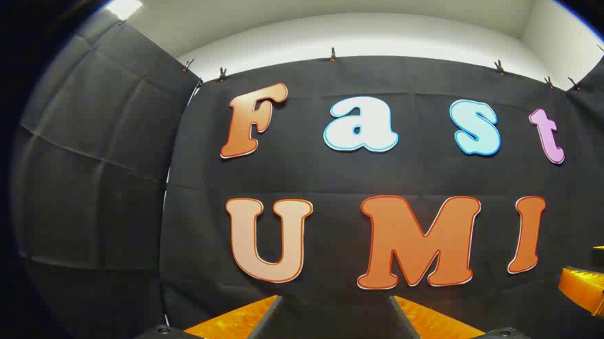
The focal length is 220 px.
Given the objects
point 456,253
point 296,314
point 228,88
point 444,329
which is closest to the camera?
point 444,329

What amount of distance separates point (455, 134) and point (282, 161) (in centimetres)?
57.1

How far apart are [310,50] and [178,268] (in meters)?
1.252

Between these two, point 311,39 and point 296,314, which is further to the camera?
point 311,39

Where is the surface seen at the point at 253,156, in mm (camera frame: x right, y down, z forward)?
(-173, -53, 759)

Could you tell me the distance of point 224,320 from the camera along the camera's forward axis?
0.091 m

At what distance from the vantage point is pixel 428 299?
471 mm

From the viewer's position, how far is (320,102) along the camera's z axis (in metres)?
0.751

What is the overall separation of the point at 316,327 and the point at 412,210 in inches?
21.83

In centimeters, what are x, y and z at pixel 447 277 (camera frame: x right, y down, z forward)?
(41.1, 34.4, 45.2)

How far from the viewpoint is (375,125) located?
65.5 cm

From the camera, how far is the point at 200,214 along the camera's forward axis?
75.4 cm

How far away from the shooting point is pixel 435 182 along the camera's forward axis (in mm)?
547

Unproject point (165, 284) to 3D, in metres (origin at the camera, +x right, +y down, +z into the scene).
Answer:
(-0.637, 0.538, 0.704)

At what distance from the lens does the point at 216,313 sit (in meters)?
0.652

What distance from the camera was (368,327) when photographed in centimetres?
50.1

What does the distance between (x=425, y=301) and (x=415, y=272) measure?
0.139 meters

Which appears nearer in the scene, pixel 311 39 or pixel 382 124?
pixel 382 124

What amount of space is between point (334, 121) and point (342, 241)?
431mm

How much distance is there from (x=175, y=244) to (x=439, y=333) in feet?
3.053

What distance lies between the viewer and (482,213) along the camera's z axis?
1.484ft

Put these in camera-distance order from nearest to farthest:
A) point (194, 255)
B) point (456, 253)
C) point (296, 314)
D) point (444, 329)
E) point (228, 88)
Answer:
point (444, 329)
point (456, 253)
point (296, 314)
point (194, 255)
point (228, 88)

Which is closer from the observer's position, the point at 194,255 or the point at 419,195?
the point at 419,195
